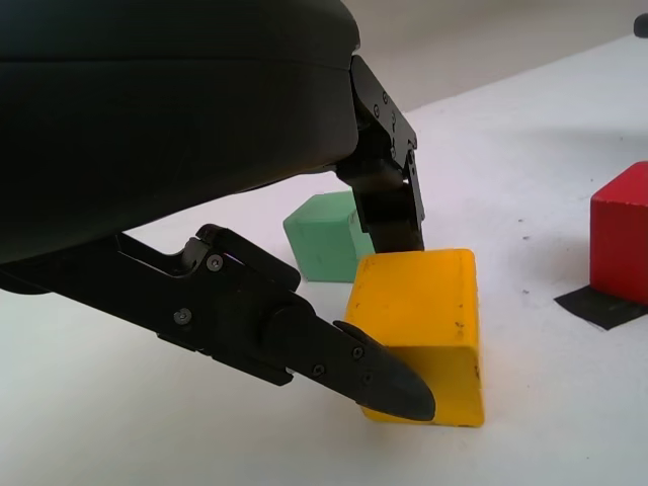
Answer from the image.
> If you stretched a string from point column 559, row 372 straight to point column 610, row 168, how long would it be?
Roughly 182 millimeters.
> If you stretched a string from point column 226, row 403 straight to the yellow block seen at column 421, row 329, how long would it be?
Roughly 113 millimeters.
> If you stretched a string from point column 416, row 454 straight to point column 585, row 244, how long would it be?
Roughly 148 millimeters.
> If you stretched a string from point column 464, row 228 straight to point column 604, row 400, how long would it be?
Roughly 132 millimeters.
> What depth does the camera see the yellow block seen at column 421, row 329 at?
Roughly 133 millimeters.
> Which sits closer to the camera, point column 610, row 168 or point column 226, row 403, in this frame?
Point column 226, row 403.
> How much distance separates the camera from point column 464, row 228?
Roughly 259 millimeters.
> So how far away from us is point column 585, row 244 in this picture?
Roughly 214 millimeters.
